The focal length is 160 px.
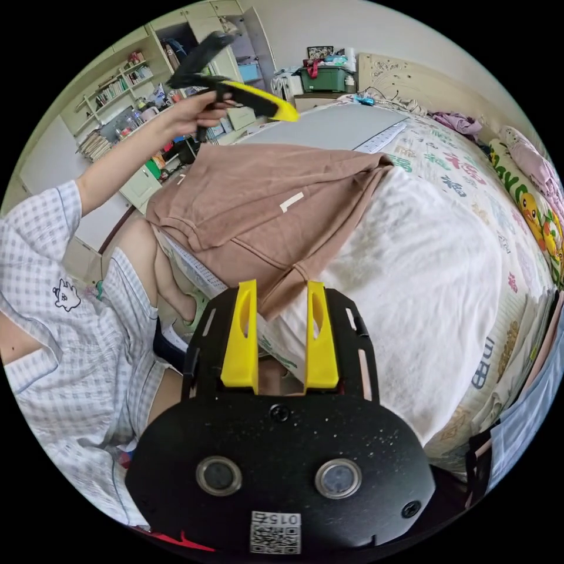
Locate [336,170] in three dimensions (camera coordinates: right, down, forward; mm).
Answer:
(145, -308, 365)

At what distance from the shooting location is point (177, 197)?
48.7 centimetres

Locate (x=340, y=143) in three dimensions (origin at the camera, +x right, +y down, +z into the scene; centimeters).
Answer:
(21.3, -52.2, 45.1)

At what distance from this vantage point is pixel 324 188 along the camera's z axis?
0.367 meters

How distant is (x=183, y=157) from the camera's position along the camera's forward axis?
7.599ft

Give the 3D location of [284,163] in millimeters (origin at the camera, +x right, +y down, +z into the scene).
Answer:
(4, -364, 414)

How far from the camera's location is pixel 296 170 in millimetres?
384

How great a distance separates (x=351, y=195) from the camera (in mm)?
335

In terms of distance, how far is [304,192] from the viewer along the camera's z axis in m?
0.366

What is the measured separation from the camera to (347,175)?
0.367 meters

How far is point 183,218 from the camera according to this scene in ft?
1.414

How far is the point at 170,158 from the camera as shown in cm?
221.7
